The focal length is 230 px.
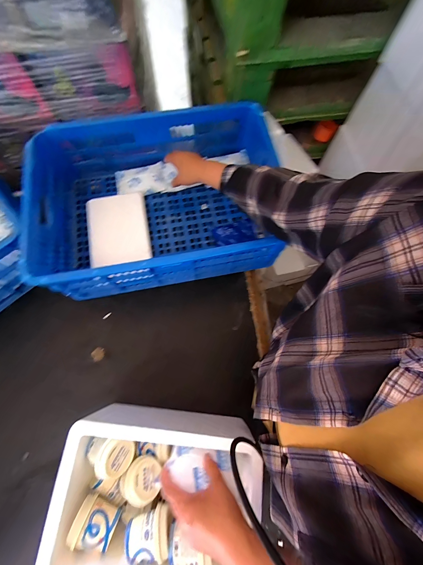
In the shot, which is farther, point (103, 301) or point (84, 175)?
point (84, 175)

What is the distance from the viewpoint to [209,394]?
572 mm

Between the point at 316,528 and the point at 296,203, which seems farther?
the point at 296,203

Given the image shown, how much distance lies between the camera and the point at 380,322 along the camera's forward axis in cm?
20.6

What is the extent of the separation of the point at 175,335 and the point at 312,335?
16.73 inches

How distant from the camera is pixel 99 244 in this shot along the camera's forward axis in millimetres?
658

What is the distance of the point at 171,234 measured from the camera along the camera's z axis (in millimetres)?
678

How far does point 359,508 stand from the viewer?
0.191m

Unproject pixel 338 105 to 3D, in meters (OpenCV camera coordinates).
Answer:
(0.387, -0.539, 0.687)

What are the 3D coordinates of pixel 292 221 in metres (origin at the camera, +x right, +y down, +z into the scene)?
(0.130, -0.097, 0.360)

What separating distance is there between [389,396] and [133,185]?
745 mm

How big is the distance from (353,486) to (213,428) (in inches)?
11.10

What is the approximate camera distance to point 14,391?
1.821 feet

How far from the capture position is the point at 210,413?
54.7 centimetres

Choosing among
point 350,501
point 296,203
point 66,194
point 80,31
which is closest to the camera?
point 350,501

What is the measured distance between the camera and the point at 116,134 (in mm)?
624

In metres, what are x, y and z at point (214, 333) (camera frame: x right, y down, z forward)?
(0.008, 0.145, 0.639)

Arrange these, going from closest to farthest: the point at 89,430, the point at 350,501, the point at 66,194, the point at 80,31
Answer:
the point at 350,501, the point at 89,430, the point at 80,31, the point at 66,194

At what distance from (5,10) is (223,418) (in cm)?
101.9

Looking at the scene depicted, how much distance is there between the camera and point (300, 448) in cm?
25.3

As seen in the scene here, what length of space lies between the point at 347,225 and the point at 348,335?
0.412ft

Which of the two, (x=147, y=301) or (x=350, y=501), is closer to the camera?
(x=350, y=501)

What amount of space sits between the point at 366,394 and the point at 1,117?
3.451 ft
